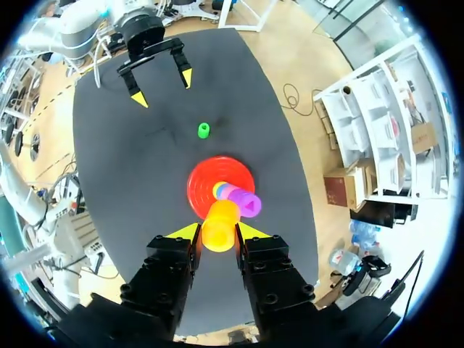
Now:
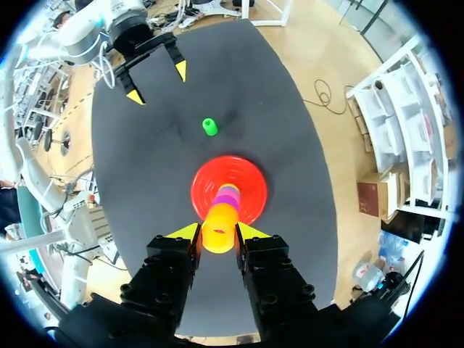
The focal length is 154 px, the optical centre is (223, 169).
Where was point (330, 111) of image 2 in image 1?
[298, 113]
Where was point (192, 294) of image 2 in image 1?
[191, 294]
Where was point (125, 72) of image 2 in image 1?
[129, 73]
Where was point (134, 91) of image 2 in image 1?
[139, 93]
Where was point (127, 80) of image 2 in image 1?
[131, 80]
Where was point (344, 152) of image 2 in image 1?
[311, 151]
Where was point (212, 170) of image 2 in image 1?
[207, 170]
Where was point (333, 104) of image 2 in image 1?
[300, 106]
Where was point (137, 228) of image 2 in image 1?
[130, 232]
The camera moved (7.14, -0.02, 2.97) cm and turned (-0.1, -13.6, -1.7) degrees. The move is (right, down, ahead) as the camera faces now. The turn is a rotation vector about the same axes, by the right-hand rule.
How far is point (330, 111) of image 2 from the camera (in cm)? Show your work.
In image 1: (298, 113)
Lens distortion: too large to triangulate
Depth ~ 104.2 cm
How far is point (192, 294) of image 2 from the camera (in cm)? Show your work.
In image 1: (191, 294)
Lens distortion: too large to triangulate
Depth ~ 35.7 cm
